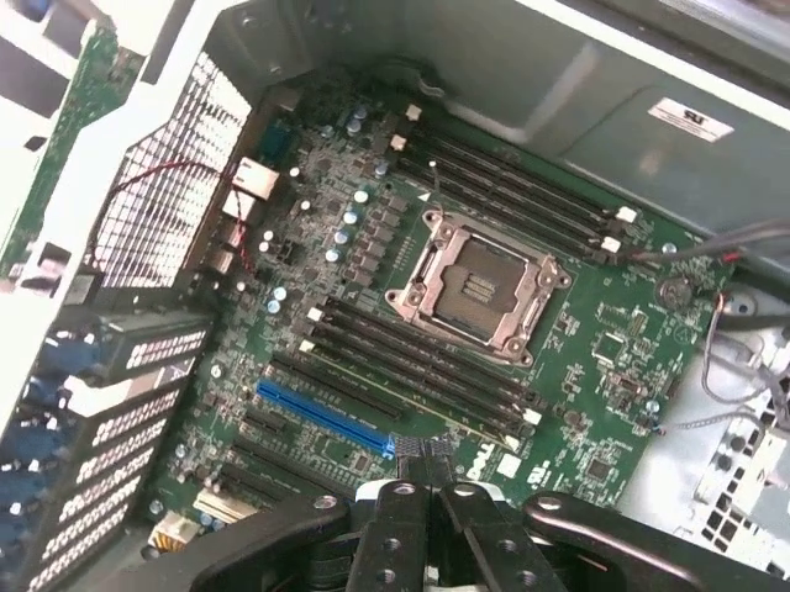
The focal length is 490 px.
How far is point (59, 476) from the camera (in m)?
0.210
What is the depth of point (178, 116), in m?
0.210
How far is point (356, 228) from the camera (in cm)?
31.1
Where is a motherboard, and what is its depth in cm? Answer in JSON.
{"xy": [435, 284], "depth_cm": 30.6}
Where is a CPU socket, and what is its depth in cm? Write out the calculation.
Position in the image: (478, 290)
Edge pixels: (418, 261), (540, 316)
Size in pixels = √((540 - 418)² + (316 - 261)²) = 134 px
True size ≈ 8.4 cm
Distance from the camera = focal length × true size / size in pixels = 490 × 8.4 / 134 = 30.7 cm
